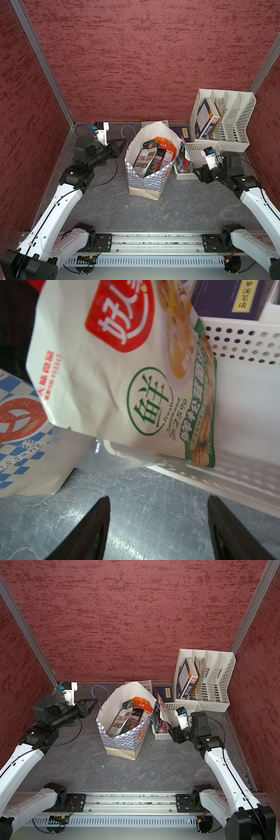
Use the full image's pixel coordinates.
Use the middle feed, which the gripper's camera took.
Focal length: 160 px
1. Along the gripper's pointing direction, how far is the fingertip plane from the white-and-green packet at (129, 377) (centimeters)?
Around 3.4 cm.
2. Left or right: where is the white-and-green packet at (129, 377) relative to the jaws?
Left.
